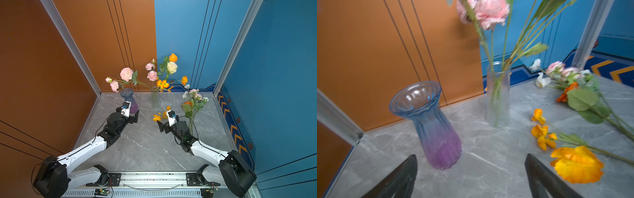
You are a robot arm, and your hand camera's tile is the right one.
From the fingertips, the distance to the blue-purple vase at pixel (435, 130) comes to 7.3 in.
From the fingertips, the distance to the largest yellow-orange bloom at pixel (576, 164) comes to 7.5 in.
